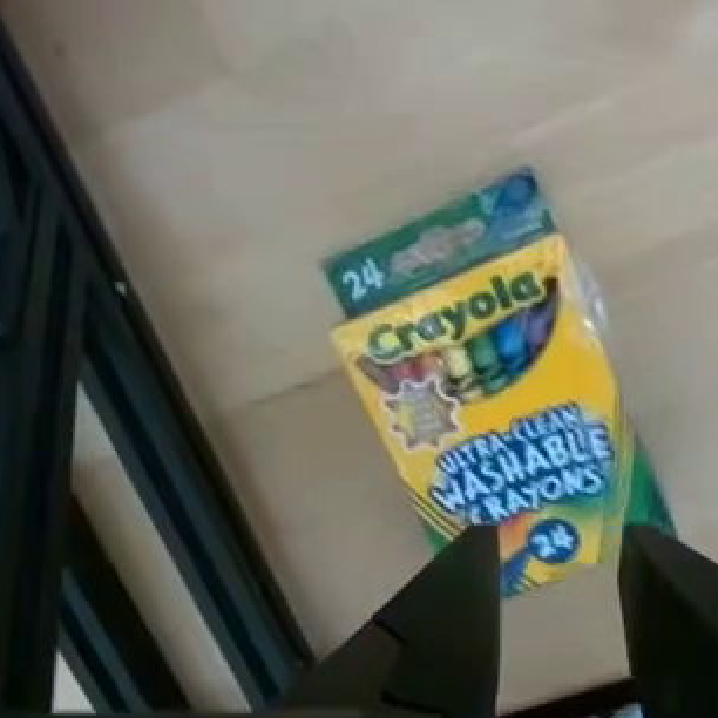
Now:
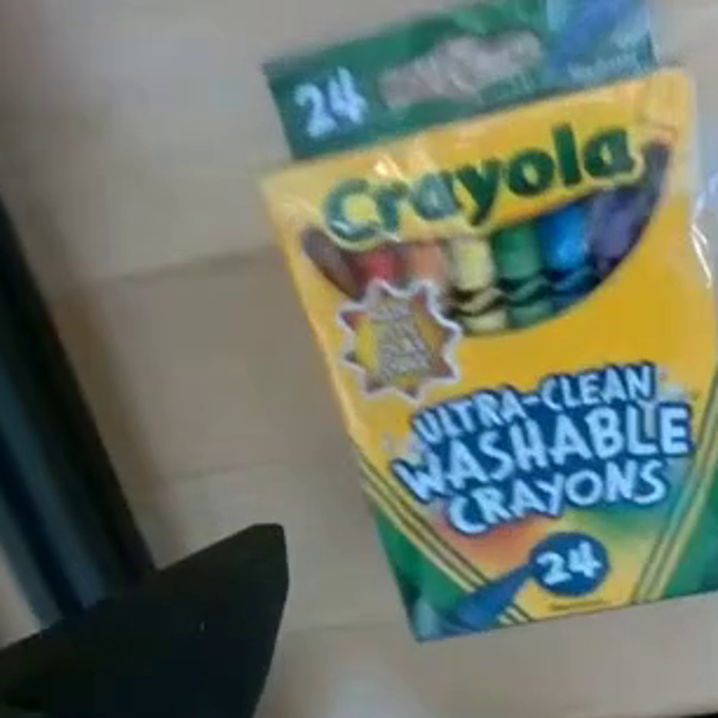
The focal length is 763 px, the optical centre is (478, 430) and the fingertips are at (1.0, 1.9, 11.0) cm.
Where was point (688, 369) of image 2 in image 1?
[599, 403]
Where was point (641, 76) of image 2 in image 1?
[536, 240]
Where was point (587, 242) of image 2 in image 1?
[521, 339]
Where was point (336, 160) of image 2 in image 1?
[371, 315]
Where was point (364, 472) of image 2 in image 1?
[414, 499]
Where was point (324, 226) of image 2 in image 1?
[369, 353]
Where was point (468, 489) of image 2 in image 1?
[479, 499]
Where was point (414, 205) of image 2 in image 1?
[419, 333]
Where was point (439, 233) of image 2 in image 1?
[435, 347]
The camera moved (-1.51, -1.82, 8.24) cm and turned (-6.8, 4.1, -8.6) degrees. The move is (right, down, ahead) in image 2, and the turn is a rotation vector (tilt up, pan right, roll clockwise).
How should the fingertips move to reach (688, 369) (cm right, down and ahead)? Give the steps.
In image 1: (599, 403)
Lens distortion: small
Corrected for the turn = (599, 403) rotated by (6.8, -4.1, 8.6) degrees = (554, 327)
Parallax in x = 554 - 688 = -134 px
Pixels from centre = 554 - 478 = 76 px
Depth = (focal length · move right - pixels from centre · move ahead) / parallax = (763 · (-1.51) - 76 · 8.24) / (-134) = (-1152.13 - 626.24) / (-134) = -1778.37 / (-134) = 13.3 cm
Right of the camera = (x - centre x) · depth / focal length = (688 - 478) · 13.3 / 763 = 3.7 cm
Down from the camera = (y - centre y) · depth / focal length = (369 - 430) · 13.3 / 763 = -1.1 cm
From the fingertips = (right, down, depth) - fingertips = (3.7, -1.1, 13.3) - (1.0, 1.9, 11.0) = (2.7, -3.0, 2.3) cm
Would the fingertips close on that exact spot? no
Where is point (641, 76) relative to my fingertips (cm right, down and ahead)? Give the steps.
In image 1: (536, 240)
Lens distortion: small
Corrected for the turn = (536, 240) rotated by (6.8, -4.1, 8.6) degrees = (518, 149)
Parallax in x = 518 - 641 = -123 px
Pixels from centre = 518 - 478 = 40 px
Depth = (focal length · move right - pixels from centre · move ahead) / parallax = (763 · (-1.51) - 40 · 8.24) / (-123) = (-1152.13 - 329.6) / (-123) = -1481.73 / (-123) = 12.0 cm
Right of the camera = (x - centre x) · depth / focal length = (641 - 478) · 12.0 / 763 = 2.6 cm
Down from the camera = (y - centre y) · depth / focal length = (76 - 430) · 12.0 / 763 = -5.6 cm
From the fingertips = (right, down, depth) - fingertips = (2.6, -5.6, 12.0) - (1.0, 1.9, 11.0) = (1.6, -7.5, 1.0) cm
Would the fingertips close on that exact spot? no
